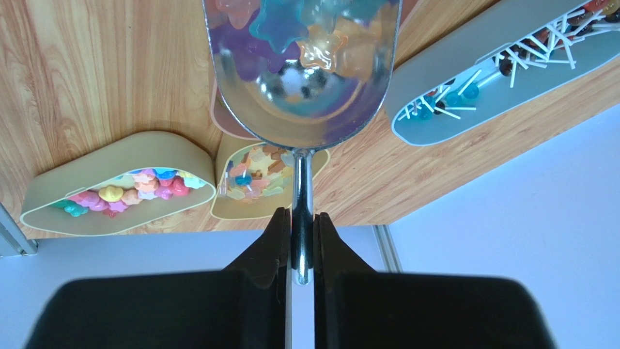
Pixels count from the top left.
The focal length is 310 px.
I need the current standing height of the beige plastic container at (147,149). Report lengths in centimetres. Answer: 4.3 centimetres
